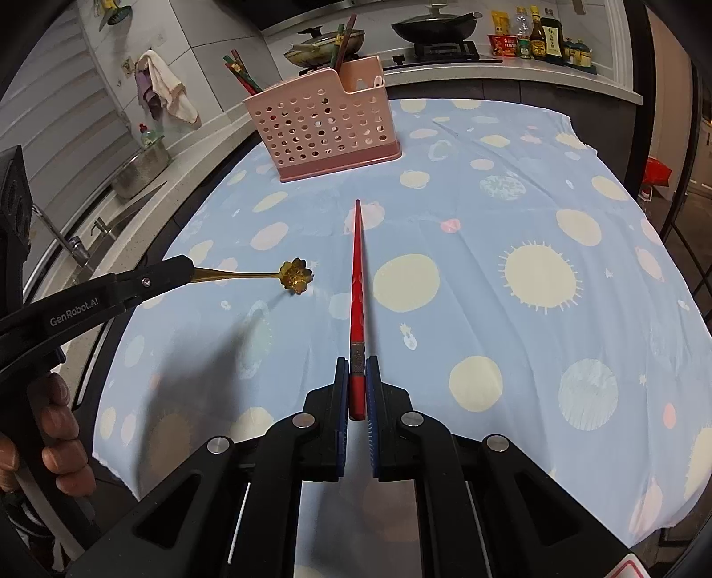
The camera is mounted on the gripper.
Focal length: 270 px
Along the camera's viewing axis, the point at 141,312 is 30.2 centimetres out.
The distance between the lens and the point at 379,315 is 19.5 centimetres.
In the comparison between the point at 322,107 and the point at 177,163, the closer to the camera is the point at 322,107.
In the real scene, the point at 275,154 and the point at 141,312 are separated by 29.8 centimetres, point to point.
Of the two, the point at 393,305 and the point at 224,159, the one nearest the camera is the point at 393,305.
